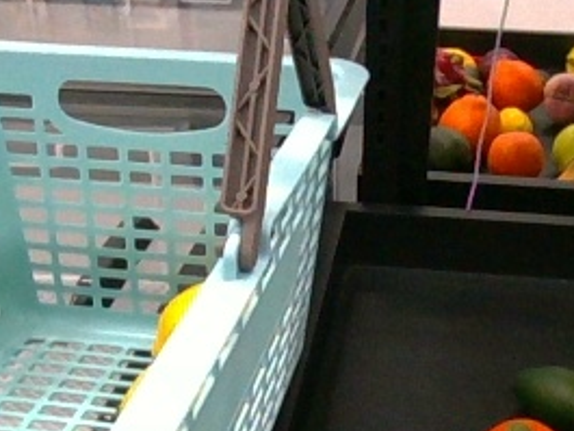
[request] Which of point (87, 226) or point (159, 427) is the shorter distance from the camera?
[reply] point (159, 427)
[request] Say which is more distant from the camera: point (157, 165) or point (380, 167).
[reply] point (380, 167)
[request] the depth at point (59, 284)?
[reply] 59.7 centimetres
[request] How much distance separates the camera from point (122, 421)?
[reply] 21.6 centimetres
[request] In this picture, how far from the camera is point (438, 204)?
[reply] 102.7 centimetres
